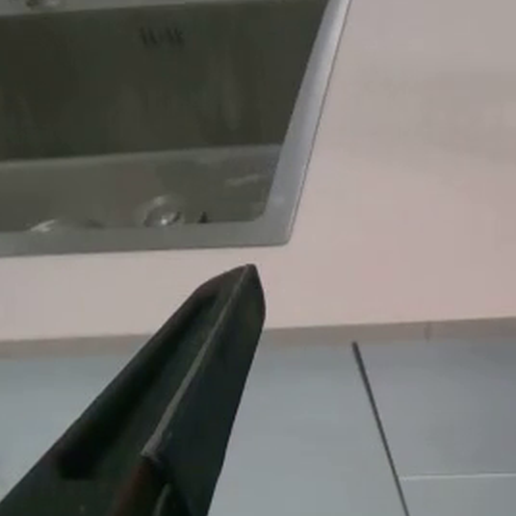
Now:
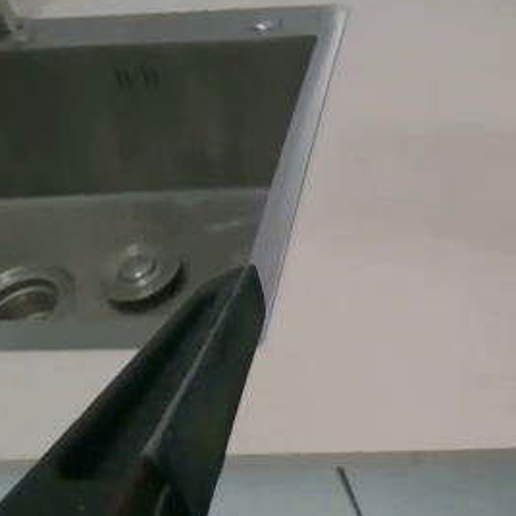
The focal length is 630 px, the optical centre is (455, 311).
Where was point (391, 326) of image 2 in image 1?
[403, 224]
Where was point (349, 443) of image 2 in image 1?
[366, 315]
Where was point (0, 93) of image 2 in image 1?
[33, 56]
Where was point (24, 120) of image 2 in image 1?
[54, 82]
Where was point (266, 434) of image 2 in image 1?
[293, 310]
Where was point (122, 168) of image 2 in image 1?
[145, 127]
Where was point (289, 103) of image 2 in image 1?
[303, 59]
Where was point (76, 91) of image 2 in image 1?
[103, 52]
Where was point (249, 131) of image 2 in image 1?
[265, 88]
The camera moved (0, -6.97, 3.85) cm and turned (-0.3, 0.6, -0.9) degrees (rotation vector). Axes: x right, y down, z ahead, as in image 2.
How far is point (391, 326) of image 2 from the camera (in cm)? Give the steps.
Match in image 1: (403, 224)
Lens distortion: small
With the camera's turn undone = (403, 224) rotated by (0.3, -0.6, 0.9) degrees = (398, 220)
Shift in y = 220 - 326 = -106 px
Pixels from centre = 220 - 311 = -91 px
Depth = (focal length · move down - pixels from centre · move ahead) / shift = (630 · (-6.97) - (-91) · 3.85) / (-106) = (-4391.1 - (-350.35)) / (-106) = -4040.75 / (-106) = 38.1 cm
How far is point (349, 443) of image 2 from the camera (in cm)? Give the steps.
Match in image 1: (366, 315)
Lens distortion: small
With the camera's turn undone = (366, 315) rotated by (0.3, -0.6, 0.9) degrees = (359, 310)
Shift in y = 310 - 443 = -133 px
Pixels from centre = 310 - 311 = -1 px
Depth = (focal length · move down - pixels from centre · move ahead) / shift = (630 · (-6.97) - (-1) · 3.85) / (-133) = (-4391.1 - (-3.85)) / (-133) = -4387.25 / (-133) = 33.0 cm
